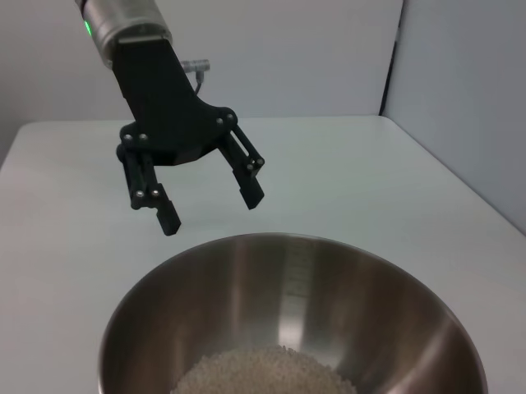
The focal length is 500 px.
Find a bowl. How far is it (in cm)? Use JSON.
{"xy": [324, 299], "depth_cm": 39.0}
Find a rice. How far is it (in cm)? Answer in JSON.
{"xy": [278, 369], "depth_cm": 36.7}
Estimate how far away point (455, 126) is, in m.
0.697
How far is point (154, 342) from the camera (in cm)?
33.0
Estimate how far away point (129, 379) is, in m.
0.298
